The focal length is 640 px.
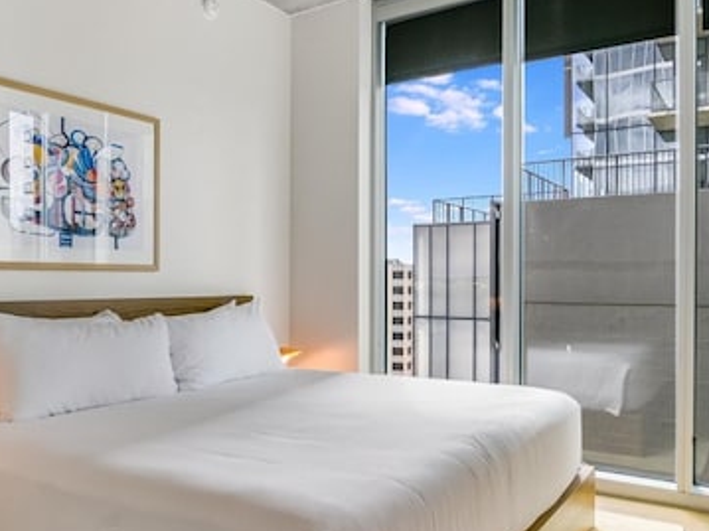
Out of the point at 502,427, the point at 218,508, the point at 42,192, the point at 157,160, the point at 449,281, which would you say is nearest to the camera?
the point at 218,508

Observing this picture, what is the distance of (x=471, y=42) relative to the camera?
404 cm

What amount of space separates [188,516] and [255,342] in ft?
6.51

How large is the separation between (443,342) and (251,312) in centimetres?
131

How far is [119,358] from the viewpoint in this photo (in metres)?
2.64

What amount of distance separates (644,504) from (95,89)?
11.5 feet

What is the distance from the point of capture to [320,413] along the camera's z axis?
2355 mm

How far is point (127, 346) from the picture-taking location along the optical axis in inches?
106

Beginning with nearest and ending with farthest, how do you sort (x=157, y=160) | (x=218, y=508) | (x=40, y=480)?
(x=218, y=508)
(x=40, y=480)
(x=157, y=160)

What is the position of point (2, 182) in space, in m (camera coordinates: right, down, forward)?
(-1.51, -0.35, 2.76)

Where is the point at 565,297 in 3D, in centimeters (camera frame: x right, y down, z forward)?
(121, 18, 365)

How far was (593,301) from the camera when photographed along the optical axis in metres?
3.57

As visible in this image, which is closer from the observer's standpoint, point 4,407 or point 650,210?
point 4,407

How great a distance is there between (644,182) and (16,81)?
3114mm

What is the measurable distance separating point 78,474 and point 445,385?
1.67m

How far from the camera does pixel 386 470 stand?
1.64 metres

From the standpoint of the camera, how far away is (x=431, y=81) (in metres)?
4.21

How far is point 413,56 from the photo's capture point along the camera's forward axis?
168 inches

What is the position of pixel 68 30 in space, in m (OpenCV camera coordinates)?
(-1.35, -1.11, 3.05)

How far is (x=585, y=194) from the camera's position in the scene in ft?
11.8

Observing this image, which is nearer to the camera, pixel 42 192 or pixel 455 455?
pixel 455 455

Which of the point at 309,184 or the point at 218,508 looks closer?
the point at 218,508

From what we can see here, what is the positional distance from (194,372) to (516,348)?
1.87 meters
